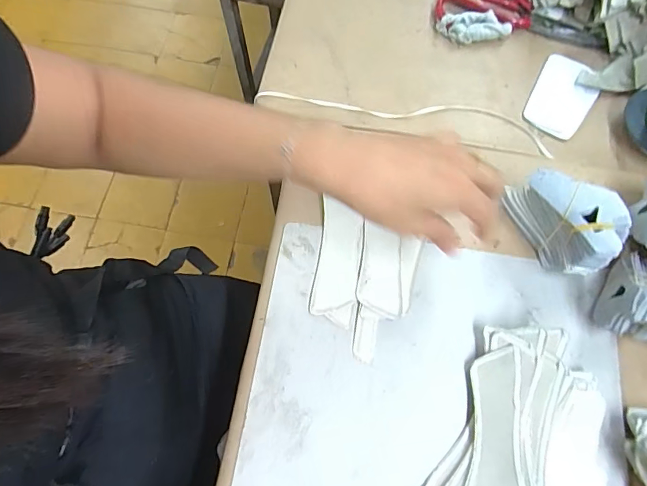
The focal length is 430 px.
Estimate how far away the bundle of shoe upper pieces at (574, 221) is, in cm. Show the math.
Edge pixels: (507, 214), (630, 215)
Actual size ≈ 10.7 cm
Size in pixels = √((630 − 507)² + (215 − 214)²) = 123 px
Distance from the camera = focal length × actual size ÷ size in pixels = 430 × 10.7 ÷ 123 = 37.4 cm
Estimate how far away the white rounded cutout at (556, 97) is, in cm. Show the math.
Edge pixels: (579, 62), (544, 132)
Actual size ≈ 9.0 cm
Size in pixels = √((579 − 544)² + (132 − 62)²) = 78 px
Distance from the camera = focal length × actual size ÷ size in pixels = 430 × 9.0 ÷ 78 = 49.6 cm
